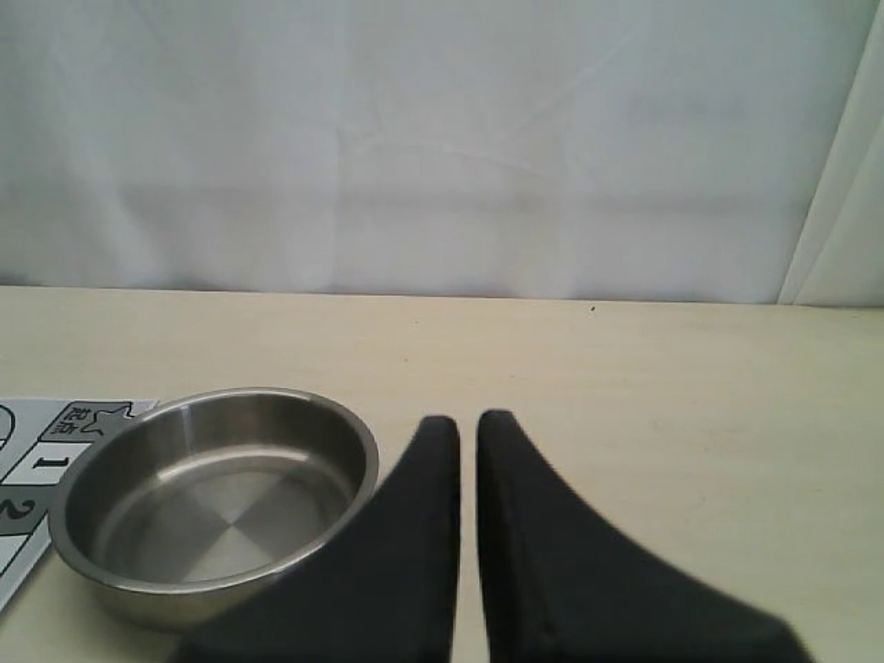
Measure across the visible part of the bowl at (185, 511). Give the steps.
Physical size ≈ 17.5 cm
Opposite edges: (85, 577), (345, 409)
Size in the image = sqrt((345 - 85)^2 + (577 - 409)^2) = 310 px
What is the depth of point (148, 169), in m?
0.69
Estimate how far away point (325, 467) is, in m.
0.47
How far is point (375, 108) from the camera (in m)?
0.66
